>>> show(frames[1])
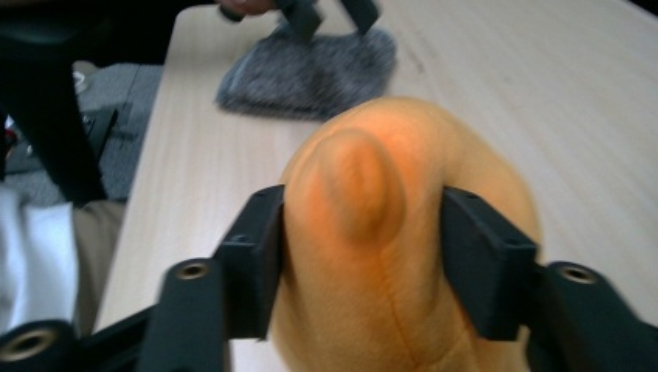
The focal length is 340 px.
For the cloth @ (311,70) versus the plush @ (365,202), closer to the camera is the plush.
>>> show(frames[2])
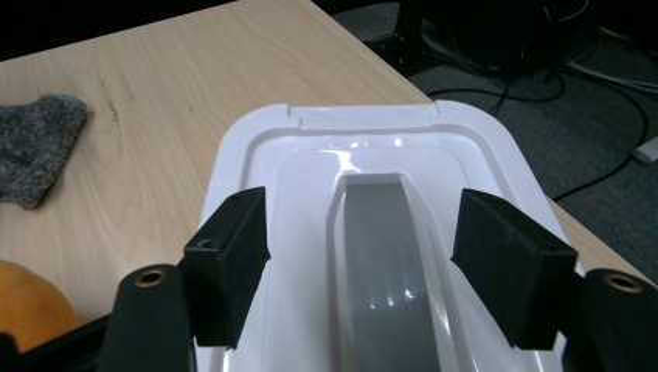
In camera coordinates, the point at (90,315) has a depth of 26.1 centimeters.
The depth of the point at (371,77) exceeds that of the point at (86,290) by 17.1 centimeters.
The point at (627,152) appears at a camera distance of 129.0 centimeters.
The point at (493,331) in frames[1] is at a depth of 7.3 centimeters.
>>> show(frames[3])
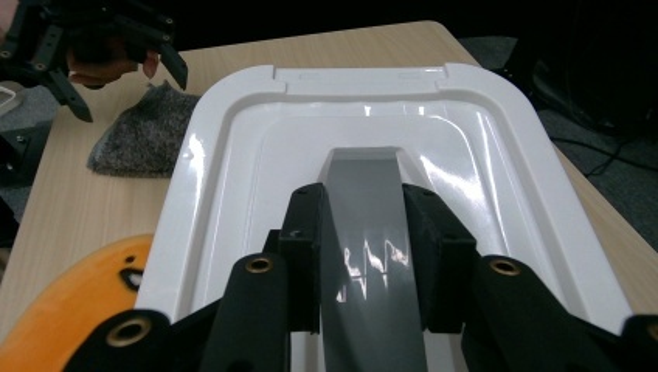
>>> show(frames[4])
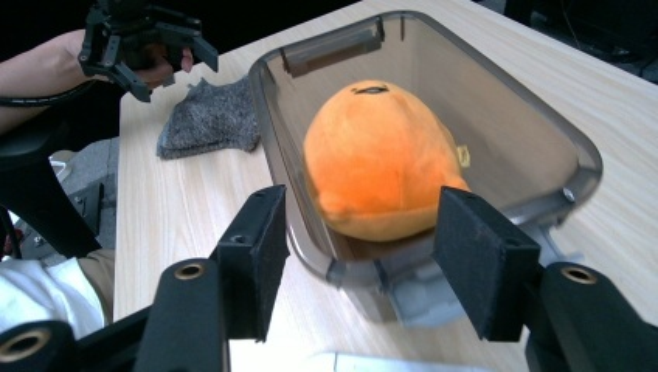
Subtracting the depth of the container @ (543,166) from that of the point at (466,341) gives 4.0 centimeters.
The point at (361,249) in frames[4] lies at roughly 28.9 centimeters from the camera.
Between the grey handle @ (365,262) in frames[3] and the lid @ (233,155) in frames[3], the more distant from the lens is the lid.
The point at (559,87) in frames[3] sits 149.4 centimeters from the camera.
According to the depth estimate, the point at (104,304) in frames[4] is 41.0 centimeters from the camera.
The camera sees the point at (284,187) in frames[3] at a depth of 15.0 centimeters.
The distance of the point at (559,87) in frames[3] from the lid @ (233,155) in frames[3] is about 176.4 centimeters.
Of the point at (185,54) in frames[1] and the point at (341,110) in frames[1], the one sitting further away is the point at (185,54) in frames[1].
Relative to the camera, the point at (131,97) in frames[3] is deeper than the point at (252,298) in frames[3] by 40.1 centimeters.
